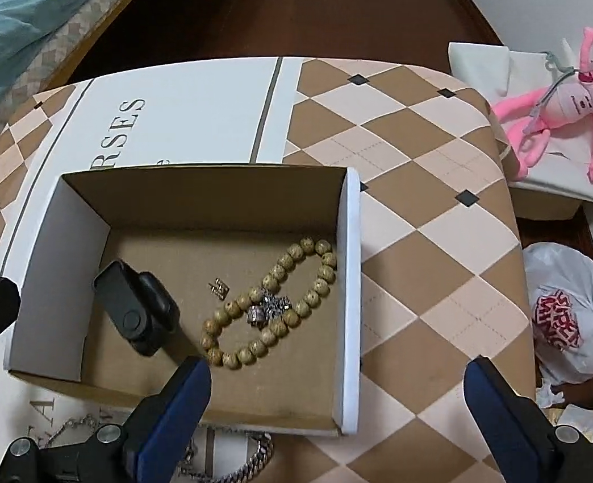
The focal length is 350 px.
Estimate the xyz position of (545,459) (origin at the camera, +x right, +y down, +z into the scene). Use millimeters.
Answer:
(54, 48, 51)

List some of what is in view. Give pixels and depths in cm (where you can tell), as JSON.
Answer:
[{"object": "tiny gold earring", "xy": [218, 287], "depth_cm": 21.5}, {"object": "black watch", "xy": [138, 308], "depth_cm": 15.6}, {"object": "white plastic bag", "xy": [569, 314], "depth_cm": 43.0}, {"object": "chunky silver chain", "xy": [232, 467]}, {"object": "pink plush toy", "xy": [575, 106], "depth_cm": 50.8}, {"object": "open cardboard box", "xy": [352, 288], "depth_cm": 13.8}]

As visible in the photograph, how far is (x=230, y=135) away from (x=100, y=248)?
13.4cm

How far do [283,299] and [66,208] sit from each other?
0.494ft

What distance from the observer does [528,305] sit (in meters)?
0.200

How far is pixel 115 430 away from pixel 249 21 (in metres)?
1.396

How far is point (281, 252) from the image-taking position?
0.731ft

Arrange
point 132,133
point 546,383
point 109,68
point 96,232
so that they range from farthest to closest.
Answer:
point 109,68 > point 546,383 > point 132,133 > point 96,232

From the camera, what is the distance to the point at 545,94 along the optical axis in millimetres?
543

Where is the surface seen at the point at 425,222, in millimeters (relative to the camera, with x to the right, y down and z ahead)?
(88, -14, 230)

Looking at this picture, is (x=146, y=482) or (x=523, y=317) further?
(x=523, y=317)

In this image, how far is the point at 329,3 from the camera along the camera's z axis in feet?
3.890

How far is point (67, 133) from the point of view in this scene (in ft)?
0.974

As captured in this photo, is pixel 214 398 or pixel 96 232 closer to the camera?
pixel 214 398

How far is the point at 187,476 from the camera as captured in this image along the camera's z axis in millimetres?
168

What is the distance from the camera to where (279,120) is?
27.7 cm

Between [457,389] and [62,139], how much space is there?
0.411 metres

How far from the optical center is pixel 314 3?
3.905 feet
